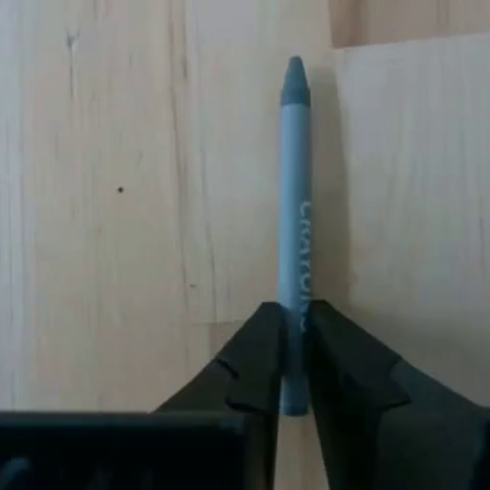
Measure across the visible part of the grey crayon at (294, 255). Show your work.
Actual size ≈ 7.8 cm
Edge pixels: (294, 56), (294, 415)
Size in pixels = 415 − 56 = 359 px
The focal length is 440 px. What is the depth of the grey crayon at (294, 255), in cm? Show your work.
Depth = focal length × actual size ÷ size in pixels = 440 × 7.8 ÷ 359 = 9.6 cm
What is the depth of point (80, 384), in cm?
10.2
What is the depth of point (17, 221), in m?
0.106
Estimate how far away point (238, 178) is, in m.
0.101
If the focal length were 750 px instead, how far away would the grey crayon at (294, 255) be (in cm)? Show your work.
Depth = focal length × actual size ÷ size in pixels = 750 × 7.8 ÷ 359 = 16.3 cm
